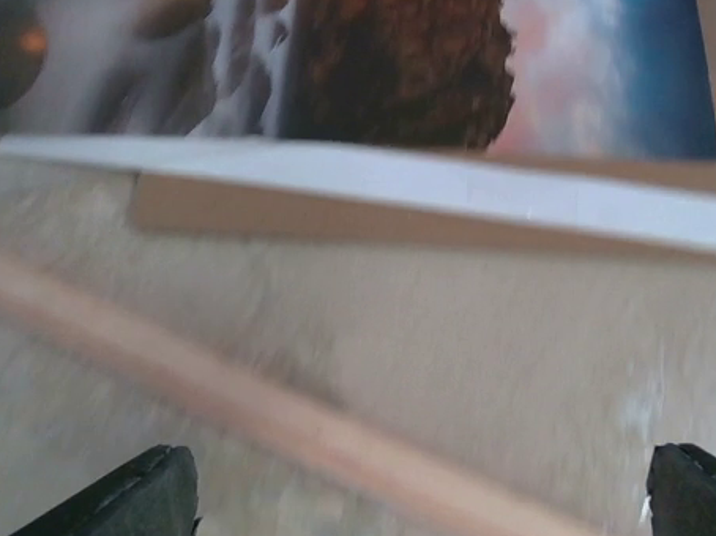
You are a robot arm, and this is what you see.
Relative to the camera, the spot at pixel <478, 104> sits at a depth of 28.3 centimetres.
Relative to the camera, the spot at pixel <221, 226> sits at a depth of 26.9 centimetres.
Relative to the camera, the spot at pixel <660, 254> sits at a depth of 25.9 centimetres.
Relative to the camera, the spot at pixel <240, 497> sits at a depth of 23.7 centimetres.
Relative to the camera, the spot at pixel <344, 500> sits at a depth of 23.5 centimetres.
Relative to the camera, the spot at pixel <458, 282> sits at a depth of 26.0 centimetres.
